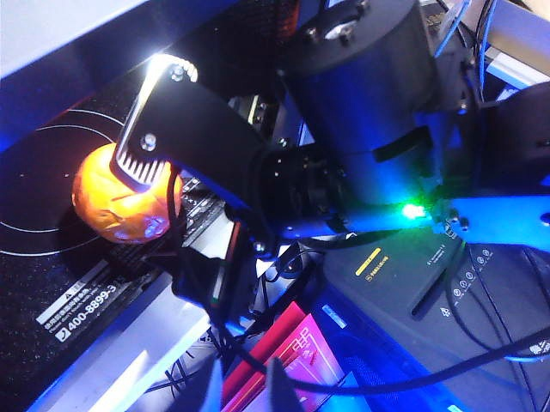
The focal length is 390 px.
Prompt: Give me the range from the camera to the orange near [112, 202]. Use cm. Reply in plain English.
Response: Relative to the camera, the orange near [112, 202] sits at a depth of 28.4 centimeters.

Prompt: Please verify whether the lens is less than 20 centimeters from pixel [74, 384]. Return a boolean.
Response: false

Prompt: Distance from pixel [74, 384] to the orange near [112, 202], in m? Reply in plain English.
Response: In the real scene, the orange near [112, 202] and pixel [74, 384] are separated by 0.141 meters, point to point.

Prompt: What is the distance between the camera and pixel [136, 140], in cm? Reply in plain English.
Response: In camera coordinates, pixel [136, 140] has a depth of 18.5 centimeters.

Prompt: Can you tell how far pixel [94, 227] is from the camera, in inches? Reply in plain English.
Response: The estimated depth of pixel [94, 227] from the camera is 11.5 inches.

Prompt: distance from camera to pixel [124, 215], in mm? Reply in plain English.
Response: Pixel [124, 215] is at a depth of 287 millimeters.

